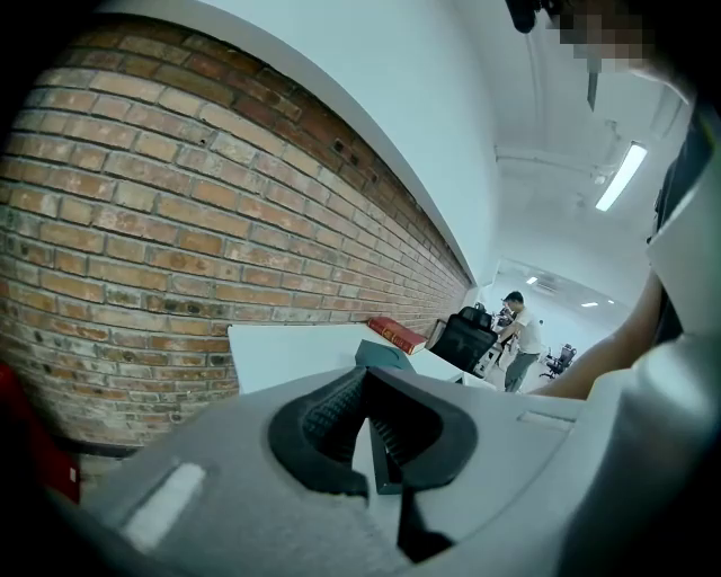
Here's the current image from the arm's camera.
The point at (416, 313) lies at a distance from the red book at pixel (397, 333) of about 0.66m.
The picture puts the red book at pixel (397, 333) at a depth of 0.78m.
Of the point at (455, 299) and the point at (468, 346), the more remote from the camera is the point at (455, 299).
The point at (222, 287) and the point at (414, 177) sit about 0.74m from each other.
